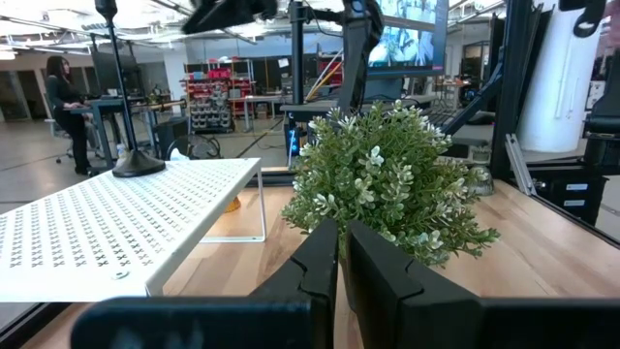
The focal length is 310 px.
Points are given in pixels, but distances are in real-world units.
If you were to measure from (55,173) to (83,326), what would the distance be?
3675mm

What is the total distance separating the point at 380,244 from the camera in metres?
0.083

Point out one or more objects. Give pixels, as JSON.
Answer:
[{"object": "plant", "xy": [388, 179]}, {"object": "person", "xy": [59, 107]}]

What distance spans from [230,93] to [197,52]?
0.637 meters

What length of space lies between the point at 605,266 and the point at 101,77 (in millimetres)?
3899

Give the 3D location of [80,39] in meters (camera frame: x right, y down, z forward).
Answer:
(-2.802, -1.667, 3.749)

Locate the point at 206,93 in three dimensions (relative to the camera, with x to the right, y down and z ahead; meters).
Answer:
(-1.329, -1.050, 3.928)

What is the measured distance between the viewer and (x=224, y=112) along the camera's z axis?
158.71 inches

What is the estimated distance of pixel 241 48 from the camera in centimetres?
402.8

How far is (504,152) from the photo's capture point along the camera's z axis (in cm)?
72.7

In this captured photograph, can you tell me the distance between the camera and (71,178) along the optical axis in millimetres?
2741

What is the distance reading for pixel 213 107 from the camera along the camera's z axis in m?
3.979

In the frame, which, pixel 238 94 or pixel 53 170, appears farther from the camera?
pixel 238 94

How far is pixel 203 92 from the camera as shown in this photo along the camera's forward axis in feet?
12.859

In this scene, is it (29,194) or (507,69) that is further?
(29,194)

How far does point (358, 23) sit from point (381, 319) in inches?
27.92

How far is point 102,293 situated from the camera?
0.186 metres
